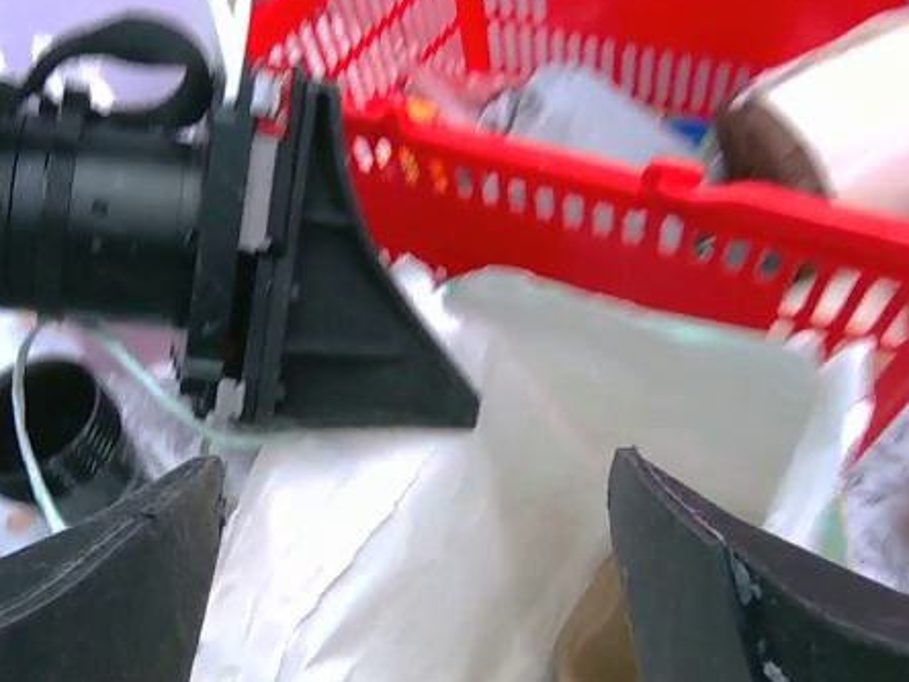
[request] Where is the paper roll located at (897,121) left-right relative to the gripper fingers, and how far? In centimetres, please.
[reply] right: 24.3 cm
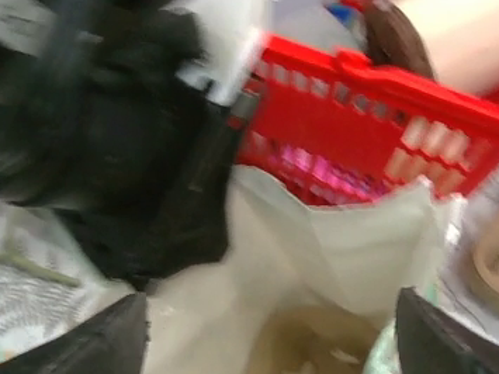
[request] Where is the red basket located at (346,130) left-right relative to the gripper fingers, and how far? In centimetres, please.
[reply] right: 5.6 cm
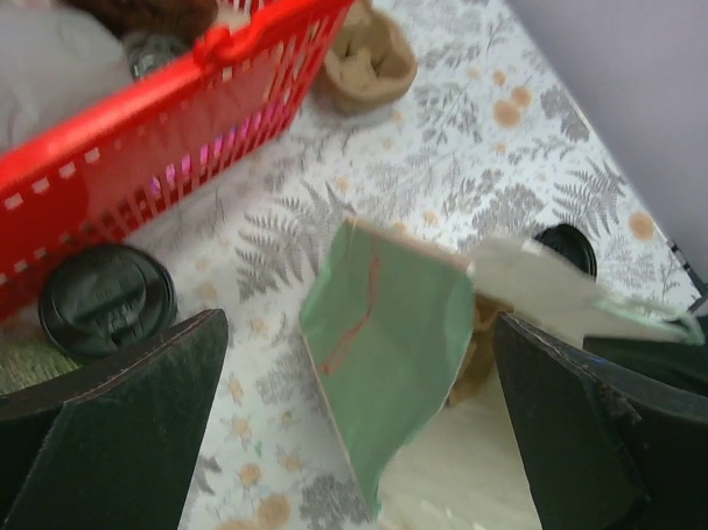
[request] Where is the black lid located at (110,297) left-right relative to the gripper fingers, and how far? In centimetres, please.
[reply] left: 18.1 cm
